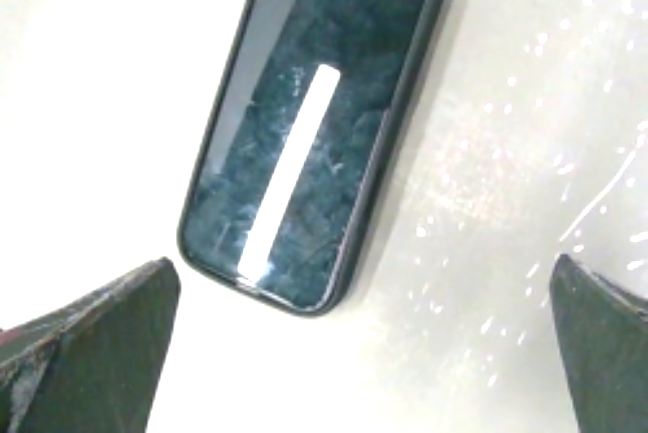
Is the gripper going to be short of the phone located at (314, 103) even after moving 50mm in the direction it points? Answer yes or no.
Yes.

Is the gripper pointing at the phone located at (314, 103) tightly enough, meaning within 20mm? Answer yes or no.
No.

